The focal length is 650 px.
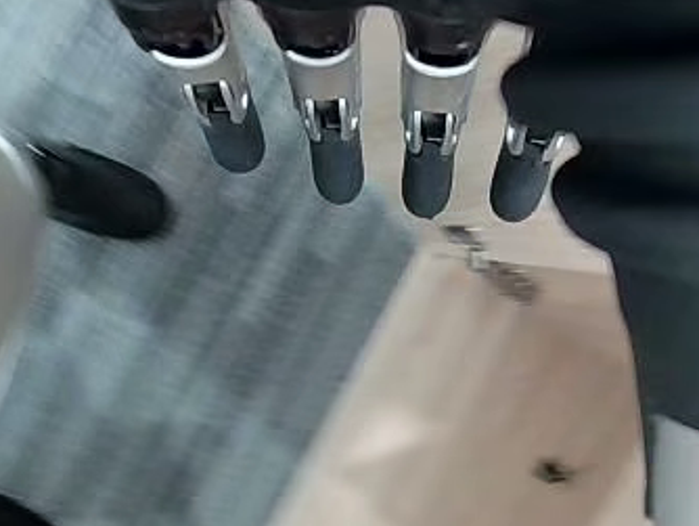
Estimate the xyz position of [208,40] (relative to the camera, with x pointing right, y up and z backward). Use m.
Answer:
(-0.027, 0.042, -0.136)

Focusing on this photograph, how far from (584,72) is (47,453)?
67.4cm

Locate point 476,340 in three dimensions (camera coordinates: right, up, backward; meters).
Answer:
(0.129, -0.078, -0.655)

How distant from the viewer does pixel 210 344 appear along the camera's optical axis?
657 millimetres

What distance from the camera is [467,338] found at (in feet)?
2.143

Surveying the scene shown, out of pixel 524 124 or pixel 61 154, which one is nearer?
pixel 524 124

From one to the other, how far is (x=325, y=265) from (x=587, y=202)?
2.058ft

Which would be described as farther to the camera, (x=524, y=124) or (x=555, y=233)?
(x=555, y=233)

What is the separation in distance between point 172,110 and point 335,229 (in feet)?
0.608

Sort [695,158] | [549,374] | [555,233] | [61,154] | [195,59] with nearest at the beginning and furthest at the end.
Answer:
[695,158] → [195,59] → [555,233] → [61,154] → [549,374]

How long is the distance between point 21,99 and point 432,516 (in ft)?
1.786

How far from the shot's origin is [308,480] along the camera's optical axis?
621 mm

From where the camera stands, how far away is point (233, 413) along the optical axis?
26.34 inches

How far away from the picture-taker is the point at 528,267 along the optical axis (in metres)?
0.521

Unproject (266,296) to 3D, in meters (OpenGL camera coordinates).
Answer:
(-0.083, -0.035, -0.670)

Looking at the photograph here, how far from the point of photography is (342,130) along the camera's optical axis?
0.177 meters

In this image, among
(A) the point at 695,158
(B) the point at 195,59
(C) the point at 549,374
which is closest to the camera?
(A) the point at 695,158

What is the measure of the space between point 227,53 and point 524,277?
450mm

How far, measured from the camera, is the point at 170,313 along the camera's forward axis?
64.5cm

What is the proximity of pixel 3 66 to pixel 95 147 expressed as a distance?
0.090 metres

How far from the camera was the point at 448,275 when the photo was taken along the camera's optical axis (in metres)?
0.642

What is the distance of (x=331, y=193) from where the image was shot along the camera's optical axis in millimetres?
192

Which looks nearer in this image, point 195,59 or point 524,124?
point 524,124
